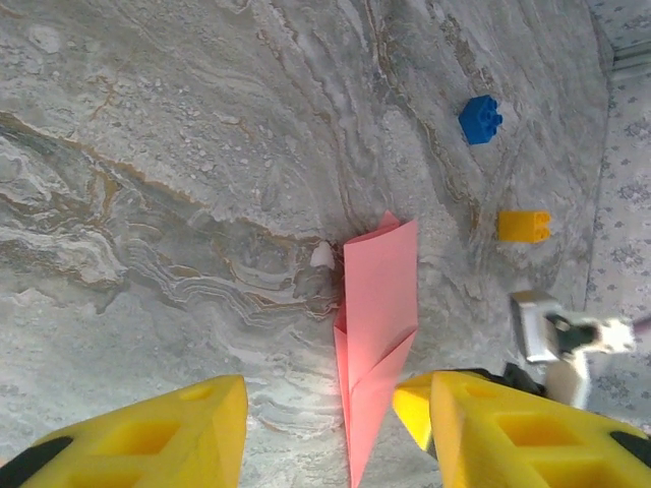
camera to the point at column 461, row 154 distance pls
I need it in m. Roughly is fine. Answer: 0.37 metres
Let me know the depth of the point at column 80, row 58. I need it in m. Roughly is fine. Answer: 0.17 metres
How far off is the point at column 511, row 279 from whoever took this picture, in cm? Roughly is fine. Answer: 46 centimetres
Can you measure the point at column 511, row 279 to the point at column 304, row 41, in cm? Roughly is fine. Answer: 36 centimetres
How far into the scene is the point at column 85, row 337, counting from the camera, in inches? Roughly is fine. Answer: 7 inches
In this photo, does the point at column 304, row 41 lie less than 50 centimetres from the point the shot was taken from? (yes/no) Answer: yes
